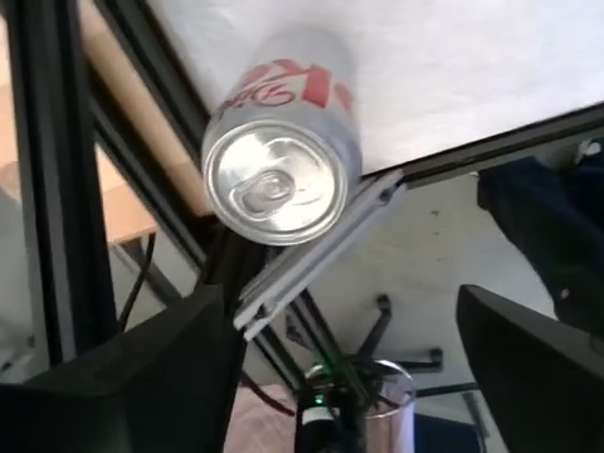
1. Next, the distance between the surface at (218, 296) and the surface at (469, 188). I need it in meters.
1.273
2. Guess how far the surface at (369, 335) is from the lens. I need it in meters.
1.650
3. If you measured straight from the surface at (389, 20) to the surface at (587, 27) with a ruler, what would you get? I need it in meters.
0.108
4. What distance separates the surface at (587, 27) from the camera? I need it in meters.
0.225
5. Which would the camera see as farther away: the surface at (469, 188) or the surface at (218, 296)?
surface at (469, 188)
6. In this photo, does the surface at (78, 176) lie less than 0.34m from the point the shot was taken from?
Yes.
7. In the actual world, the surface at (78, 176) is how far from the surface at (369, 335)? I need it in meters.
1.587
8. How far off is the surface at (136, 88) from whoever took this picture? I need it in meters.
0.256
